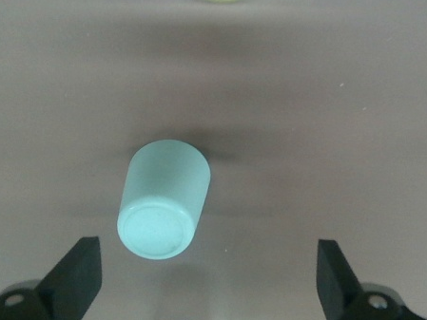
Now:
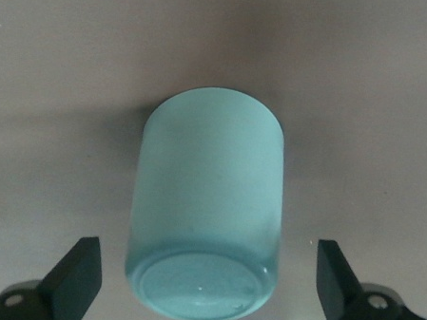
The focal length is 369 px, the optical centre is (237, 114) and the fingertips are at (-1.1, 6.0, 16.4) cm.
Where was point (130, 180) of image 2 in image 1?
[118, 191]
